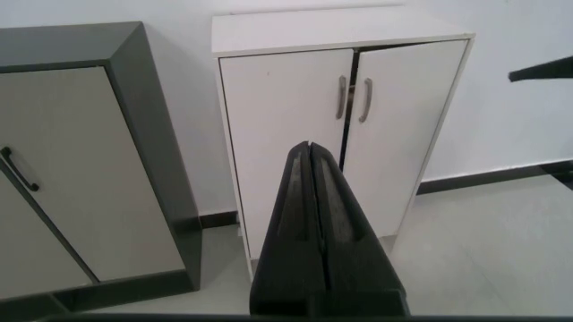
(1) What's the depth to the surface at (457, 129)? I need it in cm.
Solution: approx. 110.5 centimetres
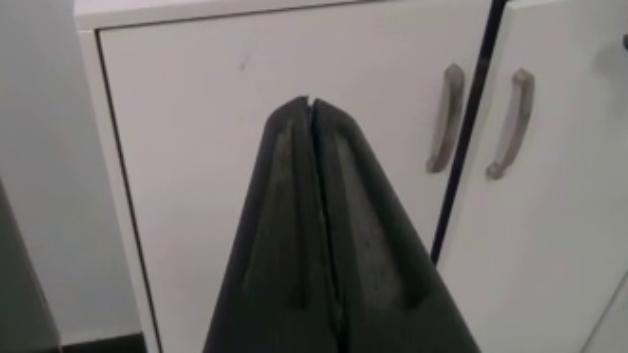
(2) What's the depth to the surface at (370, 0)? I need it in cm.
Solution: approx. 36.7 centimetres
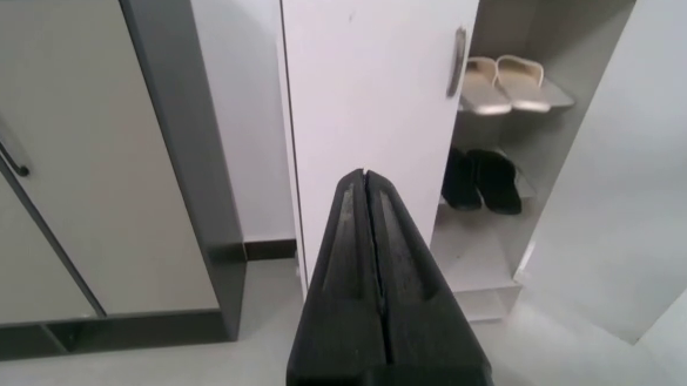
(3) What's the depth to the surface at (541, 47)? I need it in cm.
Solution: approx. 75.5 centimetres
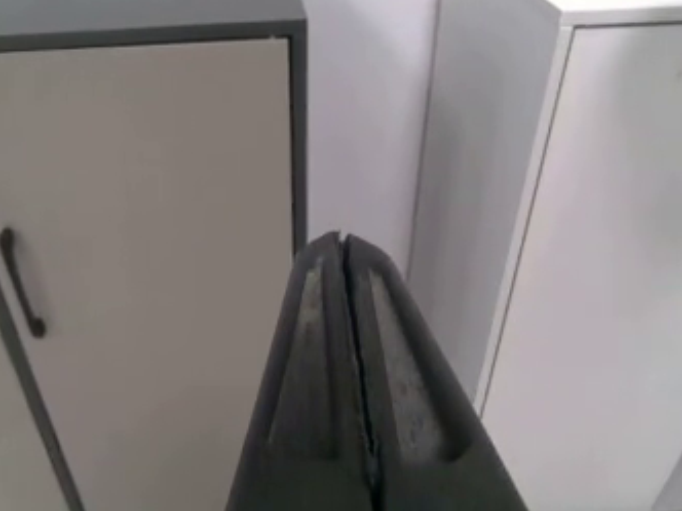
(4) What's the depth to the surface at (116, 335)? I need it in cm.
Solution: approx. 53.5 centimetres
